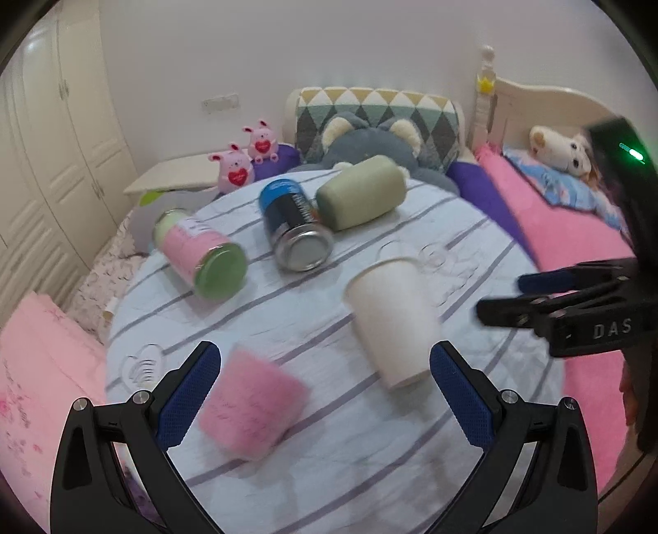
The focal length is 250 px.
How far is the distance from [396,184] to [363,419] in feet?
0.875

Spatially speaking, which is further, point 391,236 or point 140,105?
point 140,105

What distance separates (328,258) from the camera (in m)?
0.288

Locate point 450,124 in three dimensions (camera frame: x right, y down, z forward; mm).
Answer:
(503, -571, 783)

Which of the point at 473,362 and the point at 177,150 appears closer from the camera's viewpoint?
the point at 473,362

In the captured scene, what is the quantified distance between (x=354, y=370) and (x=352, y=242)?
0.158 meters

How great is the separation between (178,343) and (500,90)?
1319 millimetres

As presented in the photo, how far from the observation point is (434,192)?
380 millimetres

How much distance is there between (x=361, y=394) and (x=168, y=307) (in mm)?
224

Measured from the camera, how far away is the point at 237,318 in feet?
0.784

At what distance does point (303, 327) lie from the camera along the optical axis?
0.754 feet

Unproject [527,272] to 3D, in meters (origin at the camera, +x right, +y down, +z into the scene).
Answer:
(0.266, 0.003, 0.250)

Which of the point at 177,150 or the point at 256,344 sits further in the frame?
the point at 177,150

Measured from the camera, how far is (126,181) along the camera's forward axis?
140.5cm

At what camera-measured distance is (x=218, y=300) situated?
0.834 ft

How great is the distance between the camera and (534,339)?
0.188 metres

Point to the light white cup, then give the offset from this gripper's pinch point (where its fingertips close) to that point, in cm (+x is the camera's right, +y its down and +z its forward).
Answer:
[390, 321], offset (4.6, 0.0, 3.7)

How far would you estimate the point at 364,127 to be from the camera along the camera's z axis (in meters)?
0.797
